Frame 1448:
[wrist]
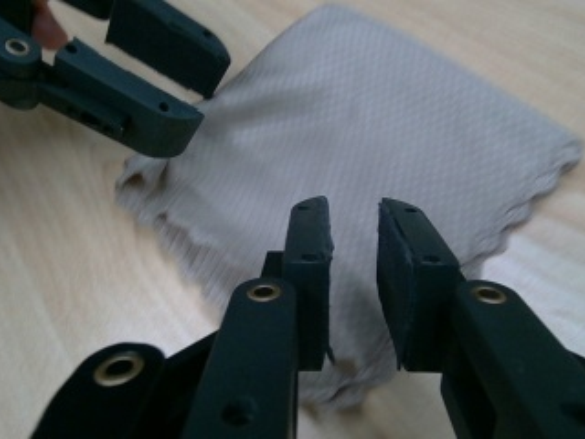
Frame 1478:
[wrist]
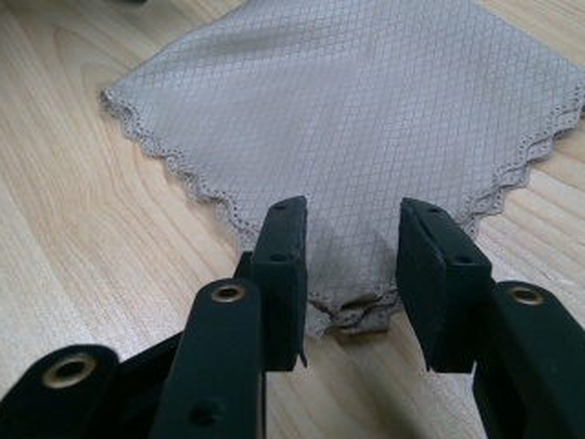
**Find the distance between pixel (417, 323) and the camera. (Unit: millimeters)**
about 79 millimetres

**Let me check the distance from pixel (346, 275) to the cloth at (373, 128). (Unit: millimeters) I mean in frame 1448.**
about 67 millimetres

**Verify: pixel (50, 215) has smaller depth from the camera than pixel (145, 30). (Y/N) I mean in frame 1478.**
Y

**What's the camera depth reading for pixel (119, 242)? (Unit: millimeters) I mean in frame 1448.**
about 155 millimetres

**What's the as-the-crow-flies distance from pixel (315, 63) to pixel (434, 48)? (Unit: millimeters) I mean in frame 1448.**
about 54 millimetres

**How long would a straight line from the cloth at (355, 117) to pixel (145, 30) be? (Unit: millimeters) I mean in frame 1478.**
about 107 millimetres

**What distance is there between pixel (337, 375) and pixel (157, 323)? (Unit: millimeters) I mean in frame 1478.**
about 51 millimetres

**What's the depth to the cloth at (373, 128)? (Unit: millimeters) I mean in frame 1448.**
about 156 millimetres

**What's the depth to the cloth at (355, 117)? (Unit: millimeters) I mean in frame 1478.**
about 129 millimetres

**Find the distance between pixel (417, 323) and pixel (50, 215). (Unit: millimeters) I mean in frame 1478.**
about 118 millimetres

